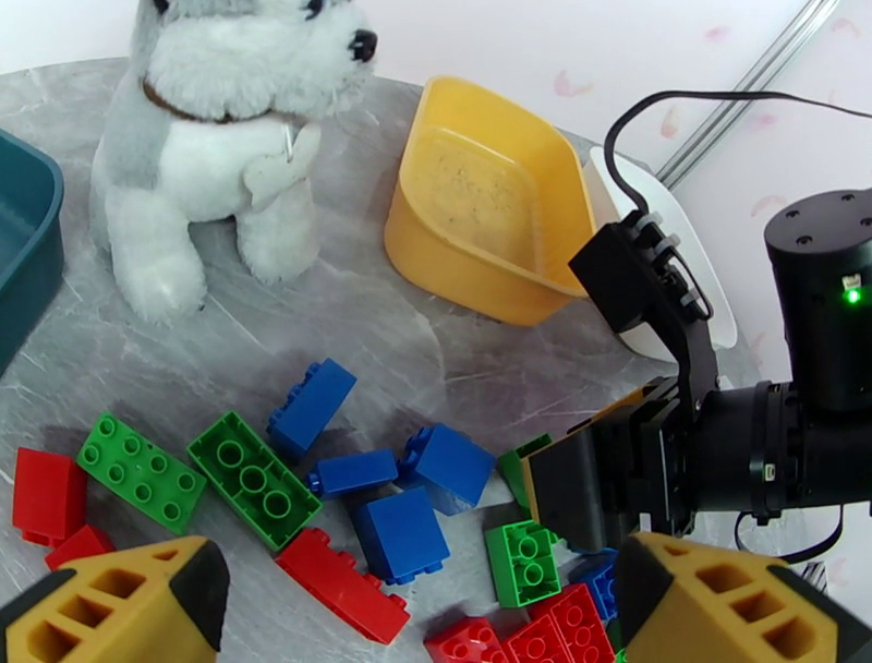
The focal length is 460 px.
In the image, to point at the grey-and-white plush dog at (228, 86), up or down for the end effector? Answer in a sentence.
Going by the hand-eye camera, the hand must shift toward the grey-and-white plush dog at (228, 86) up.
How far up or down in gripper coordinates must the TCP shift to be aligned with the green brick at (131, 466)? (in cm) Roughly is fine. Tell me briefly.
You'd move 4 cm down.
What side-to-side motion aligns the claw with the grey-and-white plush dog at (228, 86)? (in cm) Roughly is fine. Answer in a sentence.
I need to move sideways to line up with the grey-and-white plush dog at (228, 86), and the move is 7 cm left.
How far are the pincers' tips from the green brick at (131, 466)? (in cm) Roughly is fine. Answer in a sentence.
Right now, the green brick at (131, 466) is 16 cm from the gripper tips.
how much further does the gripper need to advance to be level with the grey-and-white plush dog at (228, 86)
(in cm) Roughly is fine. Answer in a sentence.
The forward offset of the grey-and-white plush dog at (228, 86) from the gripper's fingertips along the tool axis is 11 cm.
